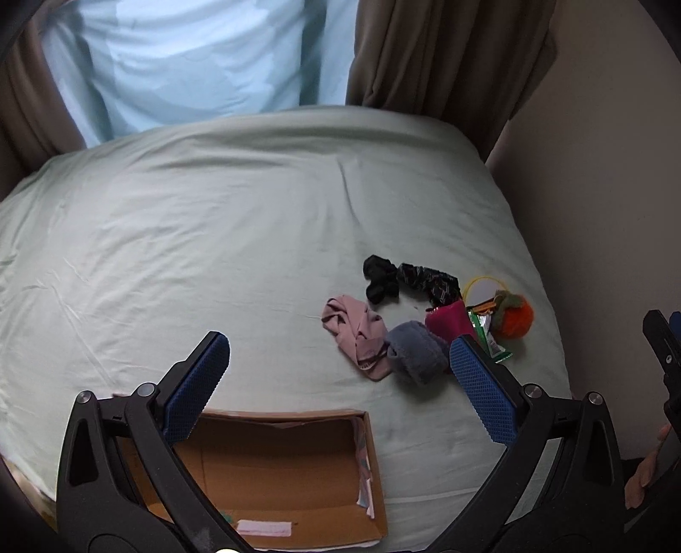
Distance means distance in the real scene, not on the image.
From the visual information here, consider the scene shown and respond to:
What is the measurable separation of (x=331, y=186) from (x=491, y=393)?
1.860 ft

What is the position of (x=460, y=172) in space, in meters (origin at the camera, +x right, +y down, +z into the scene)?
(0.352, -0.261, 0.672)

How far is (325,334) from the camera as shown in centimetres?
40.9

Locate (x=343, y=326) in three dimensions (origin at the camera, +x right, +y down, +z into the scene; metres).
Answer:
(0.006, 0.097, 0.395)

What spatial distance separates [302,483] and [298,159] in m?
0.654

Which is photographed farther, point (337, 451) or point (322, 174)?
point (322, 174)

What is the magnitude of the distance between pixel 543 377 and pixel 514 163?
2.064ft

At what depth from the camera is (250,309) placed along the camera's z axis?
41.7cm

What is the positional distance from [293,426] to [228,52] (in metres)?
0.961

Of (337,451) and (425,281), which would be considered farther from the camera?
(425,281)

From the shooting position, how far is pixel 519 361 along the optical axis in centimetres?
39.2

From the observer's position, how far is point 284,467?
0.281m

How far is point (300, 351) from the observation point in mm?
389

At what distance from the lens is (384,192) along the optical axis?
0.601 m

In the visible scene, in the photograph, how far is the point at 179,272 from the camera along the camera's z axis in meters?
0.432

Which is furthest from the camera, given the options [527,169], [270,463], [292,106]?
[292,106]

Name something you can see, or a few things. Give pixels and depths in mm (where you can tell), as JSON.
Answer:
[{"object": "pink-and-white label", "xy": [264, 528]}, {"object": "cardboard box", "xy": [372, 467], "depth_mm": 230}]

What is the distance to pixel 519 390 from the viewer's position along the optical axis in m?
0.070
